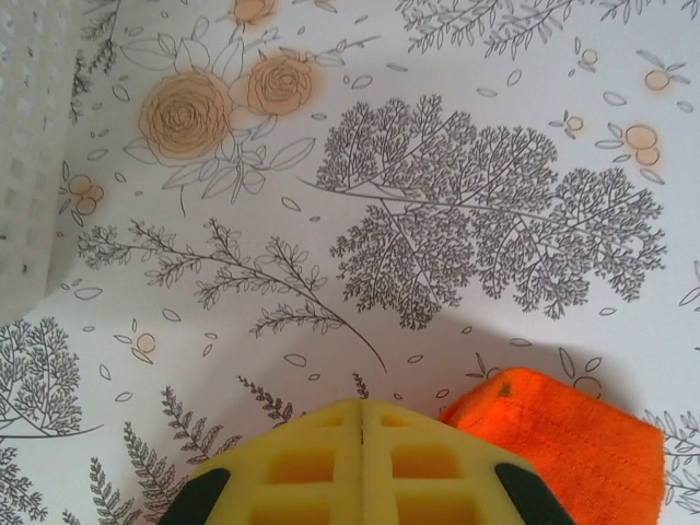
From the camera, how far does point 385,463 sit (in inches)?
2.56

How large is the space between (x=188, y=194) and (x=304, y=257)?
0.054 m

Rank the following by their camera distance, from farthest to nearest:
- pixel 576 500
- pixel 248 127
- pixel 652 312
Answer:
pixel 248 127, pixel 652 312, pixel 576 500

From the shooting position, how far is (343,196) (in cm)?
16.5

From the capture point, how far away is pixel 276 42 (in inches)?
6.95

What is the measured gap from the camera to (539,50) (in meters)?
0.167

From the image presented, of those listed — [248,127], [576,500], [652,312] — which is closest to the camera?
[576,500]

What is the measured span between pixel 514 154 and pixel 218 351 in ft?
0.444

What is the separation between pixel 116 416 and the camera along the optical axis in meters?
0.160

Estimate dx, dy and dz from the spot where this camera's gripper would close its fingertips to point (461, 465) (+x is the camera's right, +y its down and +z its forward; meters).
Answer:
(0.015, -0.003, -0.028)

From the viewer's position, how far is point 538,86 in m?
0.165

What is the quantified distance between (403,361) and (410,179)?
2.70 inches

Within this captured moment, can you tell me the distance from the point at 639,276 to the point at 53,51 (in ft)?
0.754

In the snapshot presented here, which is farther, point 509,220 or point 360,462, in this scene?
point 509,220

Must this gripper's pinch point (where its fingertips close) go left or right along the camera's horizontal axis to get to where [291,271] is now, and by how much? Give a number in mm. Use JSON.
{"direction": "left", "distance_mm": 26}

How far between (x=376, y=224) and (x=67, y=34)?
5.60 inches

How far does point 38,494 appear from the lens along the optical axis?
159 millimetres

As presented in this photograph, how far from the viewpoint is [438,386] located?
0.502 feet

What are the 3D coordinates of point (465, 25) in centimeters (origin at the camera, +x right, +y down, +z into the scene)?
(4.5, -9.6, 17.1)

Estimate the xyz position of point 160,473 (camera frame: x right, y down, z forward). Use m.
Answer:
(-0.072, 0.078, 0.156)

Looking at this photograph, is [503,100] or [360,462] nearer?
[360,462]

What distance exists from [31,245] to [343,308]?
0.111m

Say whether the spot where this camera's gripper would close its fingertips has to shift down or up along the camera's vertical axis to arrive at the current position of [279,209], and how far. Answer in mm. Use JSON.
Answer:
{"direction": "up", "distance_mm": 55}

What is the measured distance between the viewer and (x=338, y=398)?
155mm

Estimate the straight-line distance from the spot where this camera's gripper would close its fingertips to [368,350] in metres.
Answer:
0.063

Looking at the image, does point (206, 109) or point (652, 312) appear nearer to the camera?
point (652, 312)

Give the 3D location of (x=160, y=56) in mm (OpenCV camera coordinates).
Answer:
(-82, -88, 180)
